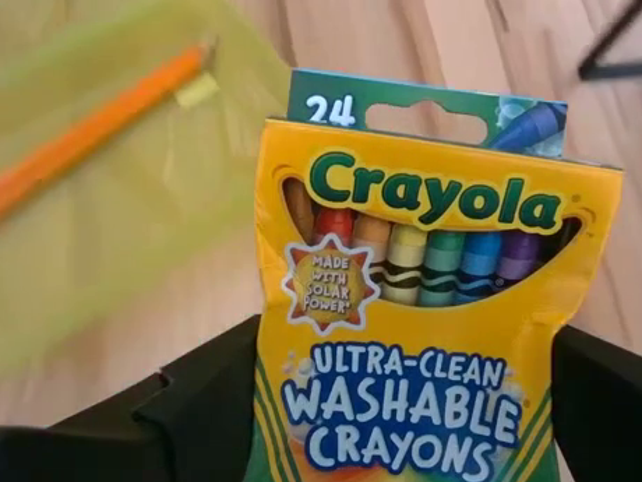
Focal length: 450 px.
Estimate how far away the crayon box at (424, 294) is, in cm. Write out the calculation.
Real size ≈ 6.1 cm
Edges: (262, 286), (581, 302)
Apparent size = sqrt((581 - 262)^2 + (302 - 286)^2) = 319 px
Depth = focal length * real size / apparent size = 450 * 6.1 / 319 = 8.6 cm
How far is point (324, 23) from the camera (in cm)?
29.3
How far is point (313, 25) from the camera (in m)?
0.292
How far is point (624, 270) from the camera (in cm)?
26.5
